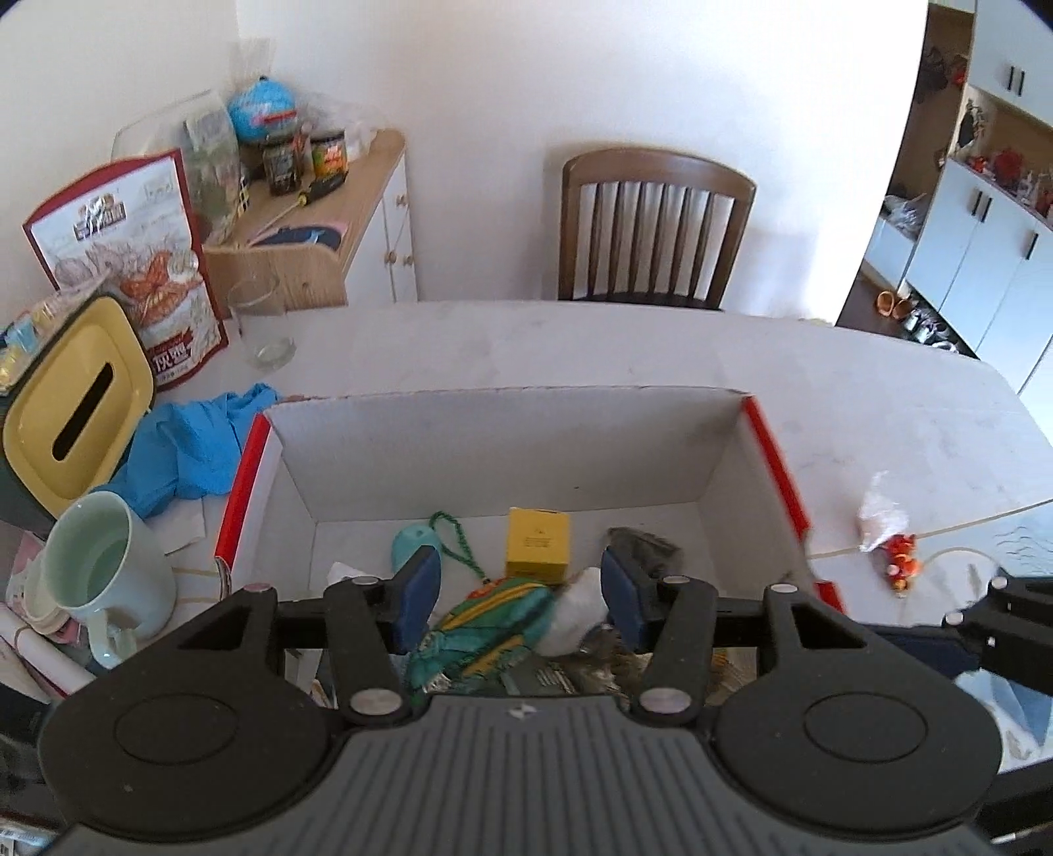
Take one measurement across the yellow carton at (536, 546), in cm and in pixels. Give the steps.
Real size: about 3.1 cm
Endpoints: (506, 545), (570, 549)
Size in the image = sqrt((570 - 506)^2 + (549 - 545)^2) = 64 px
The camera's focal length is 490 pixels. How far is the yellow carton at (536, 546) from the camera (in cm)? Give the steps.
Depth = focal length * real size / size in the image = 490 * 3.1 / 64 = 23.7 cm
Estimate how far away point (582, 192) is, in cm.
94.0
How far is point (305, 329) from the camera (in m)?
0.47
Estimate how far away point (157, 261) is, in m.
0.33
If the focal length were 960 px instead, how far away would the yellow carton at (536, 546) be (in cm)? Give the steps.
Depth = focal length * real size / size in the image = 960 * 3.1 / 64 = 46.5 cm
